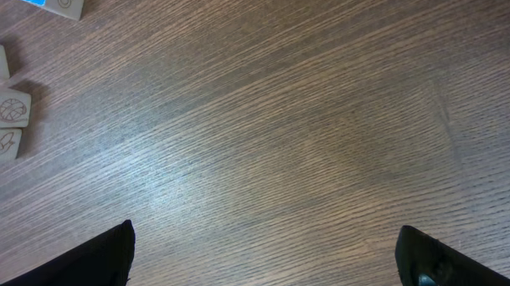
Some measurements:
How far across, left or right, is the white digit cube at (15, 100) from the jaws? 209 millimeters to the left
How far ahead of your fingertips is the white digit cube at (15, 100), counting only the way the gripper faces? 143 millimeters
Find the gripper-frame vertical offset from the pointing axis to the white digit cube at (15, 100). 7 millimeters up
